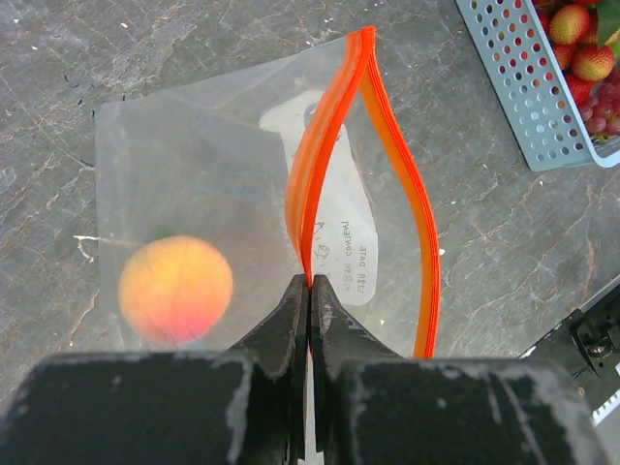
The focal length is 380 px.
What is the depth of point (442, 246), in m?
0.40
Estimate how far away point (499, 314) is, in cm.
41.2
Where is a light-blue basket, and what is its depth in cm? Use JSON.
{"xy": [513, 46], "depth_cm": 37.5}
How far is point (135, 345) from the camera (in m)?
0.31
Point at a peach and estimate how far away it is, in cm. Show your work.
Pixel: (175, 285)
Edges: (134, 329), (215, 249)
Size in pixels = √((215 − 134)² + (329 − 249)²) = 114 px
Real size ≈ 9.3 cm
Distance from the camera = focal length × real size ÷ size in pixels = 380 × 9.3 ÷ 114 = 31.0 cm
